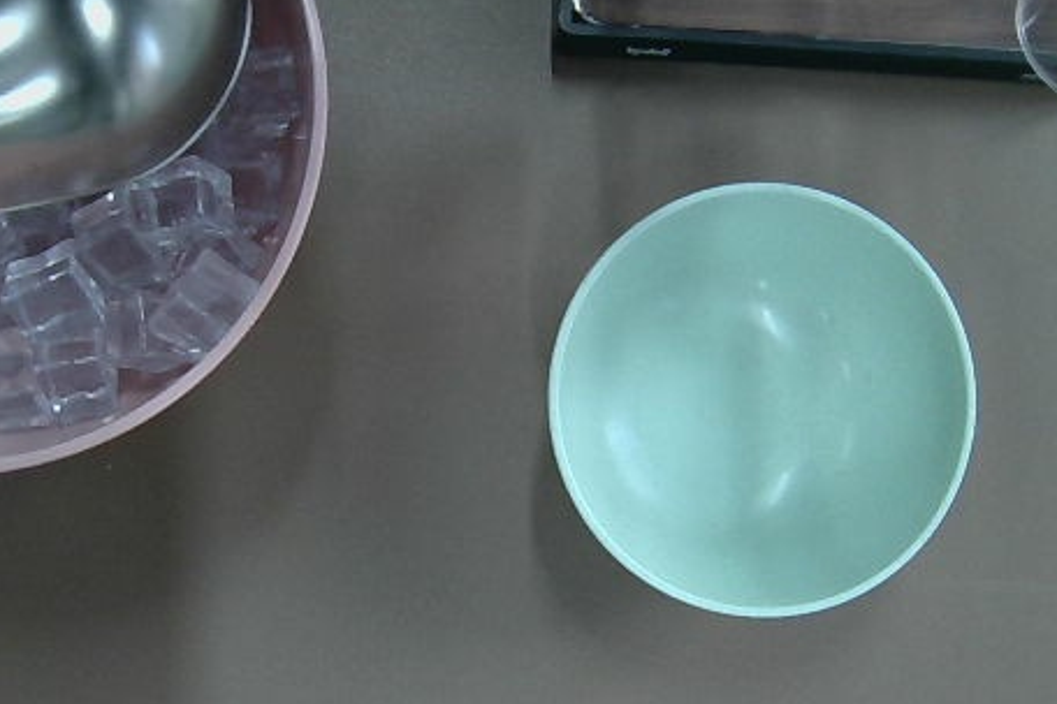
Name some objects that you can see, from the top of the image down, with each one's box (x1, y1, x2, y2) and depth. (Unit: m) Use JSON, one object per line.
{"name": "clear ice cube", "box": [130, 155, 234, 245], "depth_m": 0.309}
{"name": "light green bowl", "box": [549, 183, 976, 616], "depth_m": 0.379}
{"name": "clear ice cube", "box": [72, 192, 169, 296], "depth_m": 0.311}
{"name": "clear ice cube", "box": [2, 239, 107, 338], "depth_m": 0.316}
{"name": "clear ice cube", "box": [148, 250, 260, 364], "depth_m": 0.310}
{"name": "clear ice cube", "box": [107, 292, 192, 375], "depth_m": 0.318}
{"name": "clear ice cube", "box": [35, 336, 118, 426], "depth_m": 0.322}

